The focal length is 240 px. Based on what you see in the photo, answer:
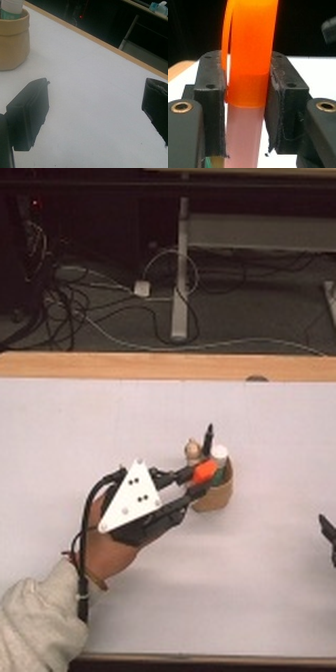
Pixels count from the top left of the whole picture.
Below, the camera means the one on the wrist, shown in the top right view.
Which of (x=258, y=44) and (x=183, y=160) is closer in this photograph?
(x=183, y=160)

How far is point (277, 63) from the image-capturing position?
106mm

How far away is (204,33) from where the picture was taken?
1.46 m

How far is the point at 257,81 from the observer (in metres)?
0.10

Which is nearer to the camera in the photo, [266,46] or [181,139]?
[181,139]

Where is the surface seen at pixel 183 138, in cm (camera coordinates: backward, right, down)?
(-6.2, -1.8, 1.4)

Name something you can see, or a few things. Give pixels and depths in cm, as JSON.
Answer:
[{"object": "highlighter", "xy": [248, 37], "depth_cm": 9.3}]

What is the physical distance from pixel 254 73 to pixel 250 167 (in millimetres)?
46

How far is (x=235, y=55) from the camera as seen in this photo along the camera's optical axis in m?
0.10

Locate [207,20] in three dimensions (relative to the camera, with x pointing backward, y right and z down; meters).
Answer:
(-1.419, -0.267, -0.376)

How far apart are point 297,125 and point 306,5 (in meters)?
1.08

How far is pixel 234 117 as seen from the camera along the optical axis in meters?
0.10

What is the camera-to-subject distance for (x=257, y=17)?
0.298 ft

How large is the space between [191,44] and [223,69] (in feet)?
4.81

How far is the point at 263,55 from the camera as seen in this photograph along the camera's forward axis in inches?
3.79

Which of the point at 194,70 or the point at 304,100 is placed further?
the point at 194,70

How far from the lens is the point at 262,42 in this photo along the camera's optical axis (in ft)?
0.31
